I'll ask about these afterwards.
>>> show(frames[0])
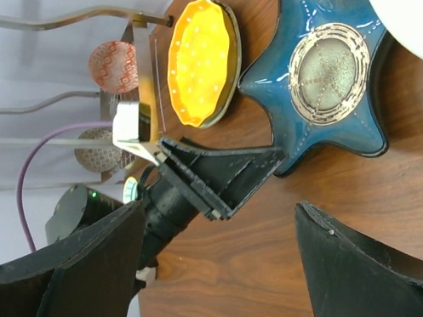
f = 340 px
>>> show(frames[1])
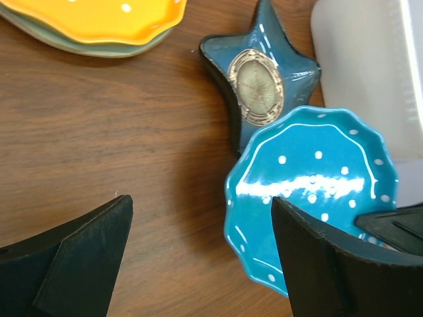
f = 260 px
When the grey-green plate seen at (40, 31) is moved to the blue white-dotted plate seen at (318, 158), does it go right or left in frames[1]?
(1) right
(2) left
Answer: (1) right
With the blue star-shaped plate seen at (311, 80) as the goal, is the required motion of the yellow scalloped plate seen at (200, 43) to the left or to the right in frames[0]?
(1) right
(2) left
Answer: (1) right
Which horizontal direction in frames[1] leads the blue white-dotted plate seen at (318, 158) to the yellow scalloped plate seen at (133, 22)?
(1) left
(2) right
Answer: (1) left
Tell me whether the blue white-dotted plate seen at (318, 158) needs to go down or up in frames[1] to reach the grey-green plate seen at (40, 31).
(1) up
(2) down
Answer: (1) up
